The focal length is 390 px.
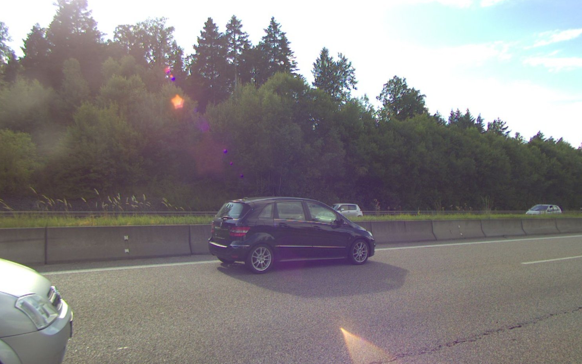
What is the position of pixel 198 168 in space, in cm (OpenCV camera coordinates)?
(-870, -121, 3601)

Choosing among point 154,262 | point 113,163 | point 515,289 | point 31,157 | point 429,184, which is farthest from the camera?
point 429,184

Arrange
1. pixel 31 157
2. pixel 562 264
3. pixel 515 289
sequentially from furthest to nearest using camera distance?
pixel 31 157 → pixel 562 264 → pixel 515 289

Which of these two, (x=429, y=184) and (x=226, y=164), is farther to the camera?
(x=429, y=184)

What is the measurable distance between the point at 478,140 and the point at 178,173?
4794 centimetres

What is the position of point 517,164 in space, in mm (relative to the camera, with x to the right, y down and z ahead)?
(35040, -2510, 63614)

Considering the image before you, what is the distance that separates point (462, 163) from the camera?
54179mm

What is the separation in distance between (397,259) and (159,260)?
5.91 m

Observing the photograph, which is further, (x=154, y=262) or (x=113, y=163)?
(x=113, y=163)

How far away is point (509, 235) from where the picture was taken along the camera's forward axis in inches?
696

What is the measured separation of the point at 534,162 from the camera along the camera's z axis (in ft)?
217

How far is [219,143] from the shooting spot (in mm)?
34765

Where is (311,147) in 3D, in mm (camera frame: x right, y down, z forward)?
(1905, -3207, 38585)

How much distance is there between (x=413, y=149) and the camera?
158ft

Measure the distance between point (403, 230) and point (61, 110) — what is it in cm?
4418

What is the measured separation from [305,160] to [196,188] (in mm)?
10939

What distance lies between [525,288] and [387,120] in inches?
1726

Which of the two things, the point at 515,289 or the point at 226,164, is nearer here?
the point at 515,289

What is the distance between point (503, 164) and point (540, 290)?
186ft

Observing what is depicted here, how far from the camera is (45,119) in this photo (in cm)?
4366

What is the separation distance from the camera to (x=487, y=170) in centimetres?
5694

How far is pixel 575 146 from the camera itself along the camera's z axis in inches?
3354

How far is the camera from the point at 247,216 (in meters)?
8.27
